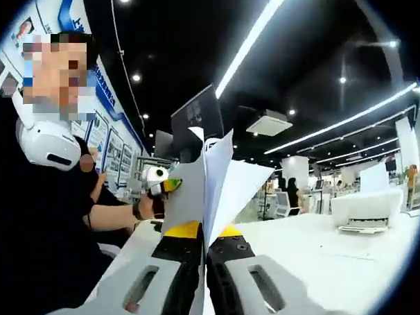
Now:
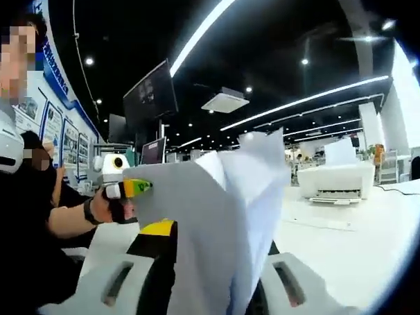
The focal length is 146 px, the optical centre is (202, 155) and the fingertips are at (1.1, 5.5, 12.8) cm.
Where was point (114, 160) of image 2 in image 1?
[156, 171]
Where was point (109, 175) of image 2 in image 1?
[151, 182]
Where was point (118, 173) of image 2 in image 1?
[158, 180]
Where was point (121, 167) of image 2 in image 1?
[161, 176]
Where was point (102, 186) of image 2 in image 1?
[145, 190]
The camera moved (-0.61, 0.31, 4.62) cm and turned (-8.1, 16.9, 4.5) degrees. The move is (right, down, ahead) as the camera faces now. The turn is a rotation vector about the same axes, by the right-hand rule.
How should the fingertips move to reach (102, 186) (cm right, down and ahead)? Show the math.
In image 1: (145, 190)
Lens distortion: too large to triangulate
Estimated depth ≈ 24.7 cm
Right of the camera ≈ -20.7 cm
Down from the camera ≈ 6.5 cm
From the fingertips = (right, down, depth) - fingertips = (-20.7, 6.5, 24.7) - (1.1, 5.5, 12.8) = (-21.8, 1.0, 11.9) cm
Would the fingertips close on that exact spot? no
